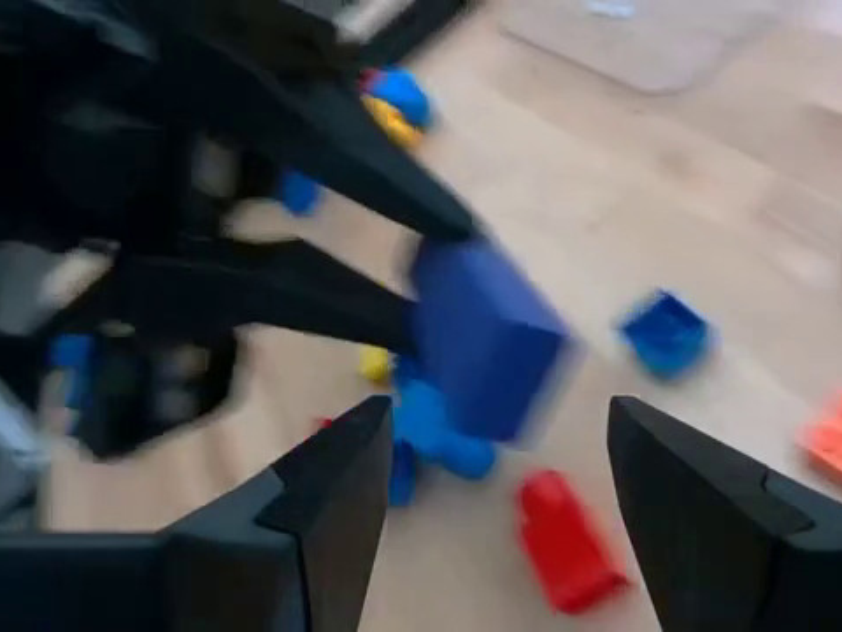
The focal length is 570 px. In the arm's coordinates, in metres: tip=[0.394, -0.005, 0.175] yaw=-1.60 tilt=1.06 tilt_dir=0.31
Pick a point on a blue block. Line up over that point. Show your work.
Blue block: at (488, 327)
Where the gripper would land: (502, 415)
Offset right in the image ≈ 0.006 m (measured in the arm's xy plane; from this camera angle, the point appears left of the landing spot)
Offset up in the image ≈ 0.008 m
Image right, in the arm's axes = (cos(yaw), sin(yaw)) = (cos(-1.60), sin(-1.60)) = (-0.029, -1.000)
Image up, in the arm's axes = (-sin(yaw), cos(yaw)) = (1.000, -0.029)
Move = offset right × image right + offset up × image up = 0.006 × (-0.029, -1.000) + 0.008 × (1.000, -0.029) = (0.008, -0.006) m
Goal = tip + move = (0.394, -0.005) + (0.008, -0.006) = (0.402, -0.011) m
Length of the move = √(0.008² + (-0.006)²) = 0.010 m
Lined up before moving (within 0.02 m)? 0.010 < 0.02, so yes
